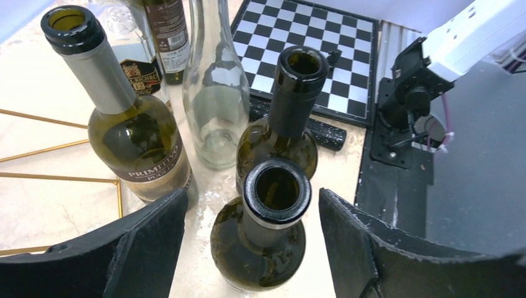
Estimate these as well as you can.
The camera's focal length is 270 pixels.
what sideways move puts the gripper in line with the pale bottle labelled PRIMITIVO at <139, 149>? -> 0.098 m to the left
